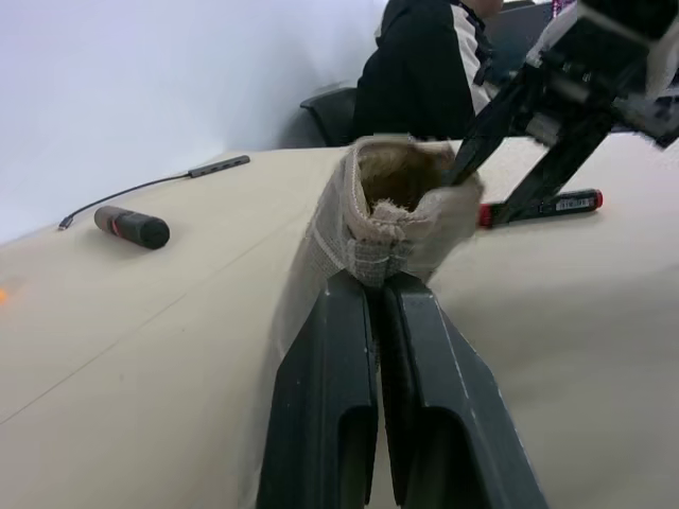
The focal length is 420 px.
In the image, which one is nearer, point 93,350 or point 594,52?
point 594,52

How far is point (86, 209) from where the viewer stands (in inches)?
24.96

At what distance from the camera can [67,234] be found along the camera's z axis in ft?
1.79

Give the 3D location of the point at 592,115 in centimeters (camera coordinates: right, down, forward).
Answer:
(11.0, -6.1, 17.9)

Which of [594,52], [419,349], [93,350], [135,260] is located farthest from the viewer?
[135,260]

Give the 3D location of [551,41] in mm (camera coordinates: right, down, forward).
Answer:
(90, -91, 176)

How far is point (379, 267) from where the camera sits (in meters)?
0.08

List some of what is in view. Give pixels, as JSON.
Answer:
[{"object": "red-capped marker", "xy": [551, 202]}]

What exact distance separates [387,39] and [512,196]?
0.81m

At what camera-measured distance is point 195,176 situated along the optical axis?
708mm

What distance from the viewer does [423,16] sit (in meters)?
0.85

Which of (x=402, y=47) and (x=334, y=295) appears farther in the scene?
(x=402, y=47)

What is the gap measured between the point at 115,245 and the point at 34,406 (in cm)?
26.4

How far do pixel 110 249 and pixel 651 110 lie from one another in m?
0.49

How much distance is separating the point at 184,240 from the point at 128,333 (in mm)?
173

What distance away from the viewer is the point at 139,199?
0.64 meters

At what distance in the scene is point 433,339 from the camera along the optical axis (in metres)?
0.07

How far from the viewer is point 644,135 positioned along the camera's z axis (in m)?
0.18
